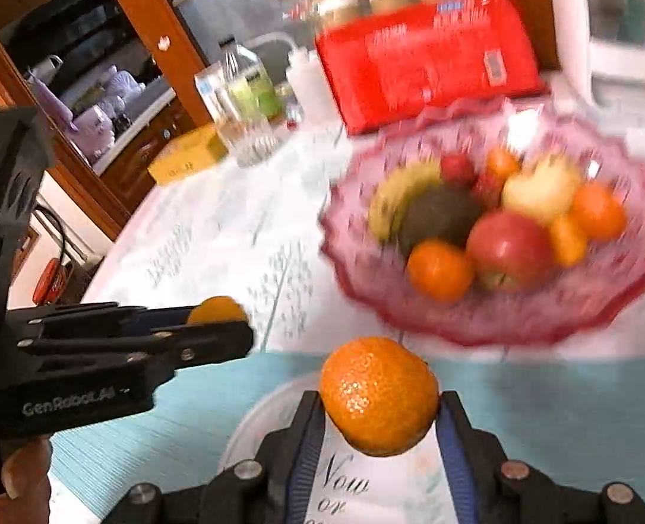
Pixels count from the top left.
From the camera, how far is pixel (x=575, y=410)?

roughly 7.1in

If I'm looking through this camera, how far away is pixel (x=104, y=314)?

roughly 6.6in

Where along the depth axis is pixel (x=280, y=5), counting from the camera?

roughly 21.8in

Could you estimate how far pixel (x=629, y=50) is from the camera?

roughly 9.6in

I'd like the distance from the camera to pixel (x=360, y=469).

roughly 8.7in

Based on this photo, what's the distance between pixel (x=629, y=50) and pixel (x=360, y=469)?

roughly 19.7in

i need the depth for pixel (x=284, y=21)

roughly 22.8in

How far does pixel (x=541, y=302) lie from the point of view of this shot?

roughly 8.6in

